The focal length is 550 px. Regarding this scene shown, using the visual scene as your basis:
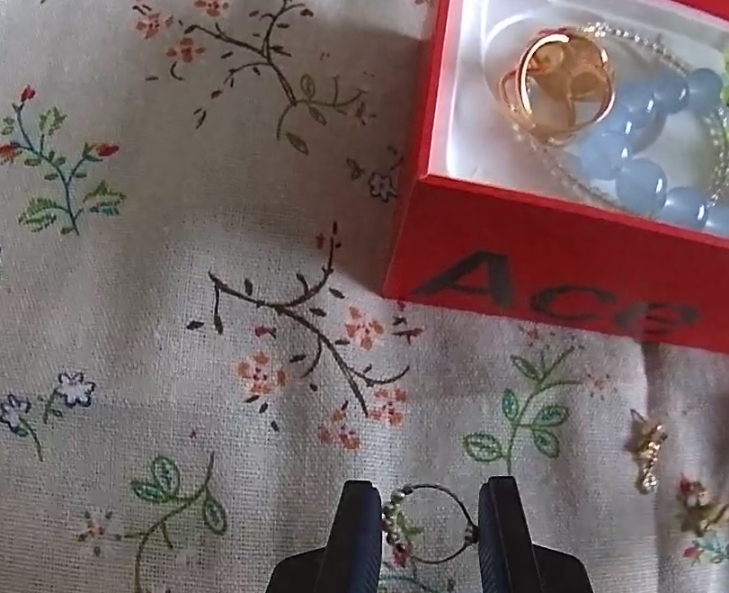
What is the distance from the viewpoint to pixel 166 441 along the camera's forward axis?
14.1 cm

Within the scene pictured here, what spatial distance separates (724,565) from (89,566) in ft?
0.525

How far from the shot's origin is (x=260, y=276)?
0.522 feet

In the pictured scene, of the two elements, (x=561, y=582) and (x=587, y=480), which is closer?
(x=561, y=582)

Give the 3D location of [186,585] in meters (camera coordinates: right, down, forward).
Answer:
(-0.040, 0.062, 0.131)

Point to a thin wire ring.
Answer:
[431,526]

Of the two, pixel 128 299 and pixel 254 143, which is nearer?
pixel 128 299

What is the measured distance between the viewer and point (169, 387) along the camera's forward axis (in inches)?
5.69

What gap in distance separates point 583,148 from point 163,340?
107mm

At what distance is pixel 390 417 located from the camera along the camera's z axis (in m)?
0.153

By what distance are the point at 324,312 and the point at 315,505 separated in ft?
0.149

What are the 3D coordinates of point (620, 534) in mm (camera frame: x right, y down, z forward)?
(64, 60, 150)

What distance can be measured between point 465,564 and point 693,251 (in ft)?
0.284

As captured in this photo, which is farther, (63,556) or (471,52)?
(471,52)

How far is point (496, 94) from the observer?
0.151 m

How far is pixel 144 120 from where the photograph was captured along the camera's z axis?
6.79 inches

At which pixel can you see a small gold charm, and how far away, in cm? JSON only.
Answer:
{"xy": [647, 446], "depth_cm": 16.1}

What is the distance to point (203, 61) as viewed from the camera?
18.3 centimetres

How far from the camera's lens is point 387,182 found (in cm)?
17.7
